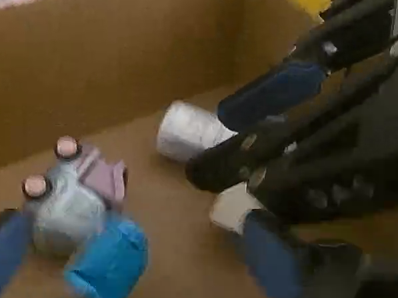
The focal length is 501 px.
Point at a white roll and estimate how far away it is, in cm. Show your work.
Location: (190, 131)
Edge pixels: (182, 163), (205, 109)
Apparent size = sqrt((205 - 182)**2 + (163 - 109)**2) = 59 px
True size ~ 3.5 cm
Depth = focal length * true size / apparent size = 501 * 3.5 / 59 = 29.7 cm
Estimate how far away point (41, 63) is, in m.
0.27
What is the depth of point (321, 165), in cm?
12.2
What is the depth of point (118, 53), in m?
0.29
